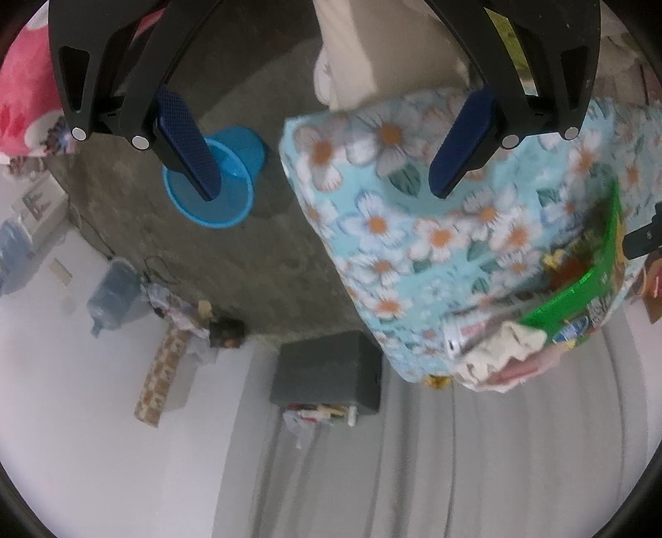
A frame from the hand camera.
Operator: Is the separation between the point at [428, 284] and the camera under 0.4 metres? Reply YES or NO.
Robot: YES
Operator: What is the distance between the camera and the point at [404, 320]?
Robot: Maybe 0.324 metres.
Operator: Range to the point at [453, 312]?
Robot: The point at [453, 312] sits about 0.294 metres away.
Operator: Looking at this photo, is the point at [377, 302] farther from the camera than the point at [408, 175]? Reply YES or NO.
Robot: YES
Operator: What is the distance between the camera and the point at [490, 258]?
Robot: Approximately 0.225 metres.
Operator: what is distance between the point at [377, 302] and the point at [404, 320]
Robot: The distance is about 0.055 metres.
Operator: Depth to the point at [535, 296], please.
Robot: The depth is 0.246 metres.
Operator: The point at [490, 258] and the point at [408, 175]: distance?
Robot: They're about 0.128 metres apart.
